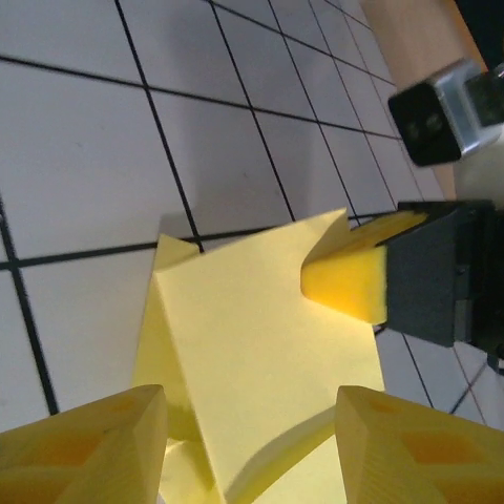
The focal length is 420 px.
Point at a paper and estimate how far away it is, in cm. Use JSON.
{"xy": [251, 359], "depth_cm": 17.3}
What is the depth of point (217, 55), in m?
0.319
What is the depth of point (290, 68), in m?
0.400
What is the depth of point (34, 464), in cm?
6.2
